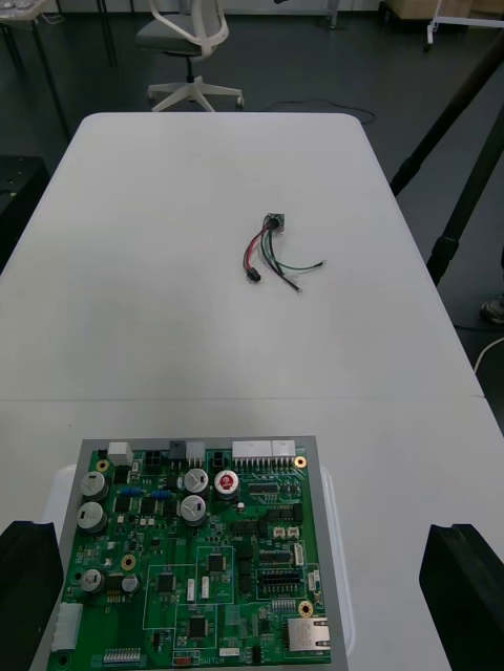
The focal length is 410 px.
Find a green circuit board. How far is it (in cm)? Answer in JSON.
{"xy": [242, 581], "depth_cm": 27.9}
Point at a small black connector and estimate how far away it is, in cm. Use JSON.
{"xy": [251, 274], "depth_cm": 67.6}
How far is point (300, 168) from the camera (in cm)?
91.7
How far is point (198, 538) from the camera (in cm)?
29.6
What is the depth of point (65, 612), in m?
0.257
